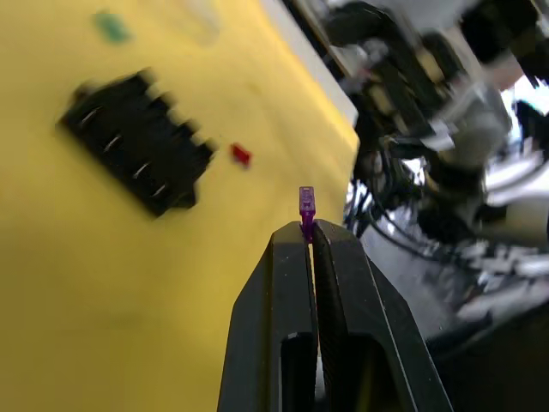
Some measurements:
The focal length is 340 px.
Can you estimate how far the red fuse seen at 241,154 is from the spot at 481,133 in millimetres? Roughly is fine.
~221 mm.
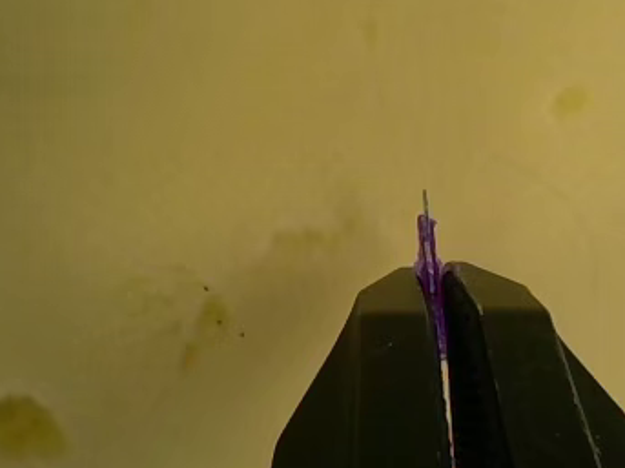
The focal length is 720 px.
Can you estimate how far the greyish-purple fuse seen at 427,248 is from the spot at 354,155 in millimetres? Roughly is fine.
~20 mm.
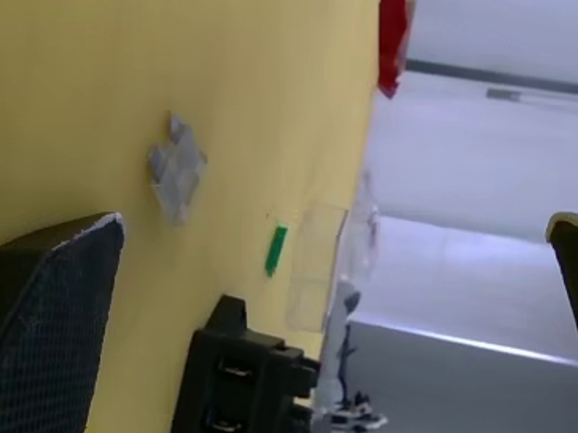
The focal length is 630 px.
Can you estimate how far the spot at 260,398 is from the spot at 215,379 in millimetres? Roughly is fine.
~14 mm.
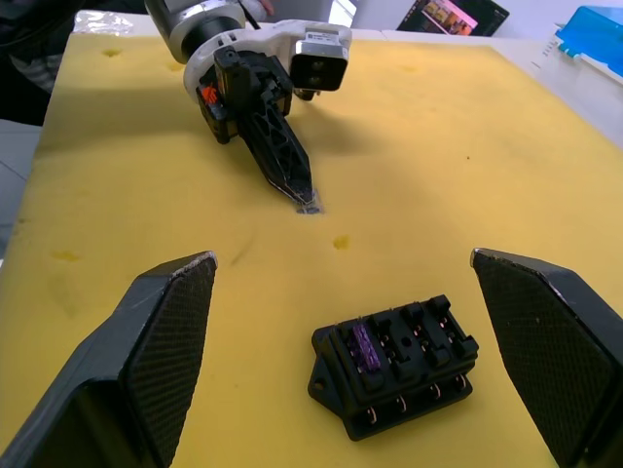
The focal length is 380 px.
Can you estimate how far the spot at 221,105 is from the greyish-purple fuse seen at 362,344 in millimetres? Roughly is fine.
~183 mm.
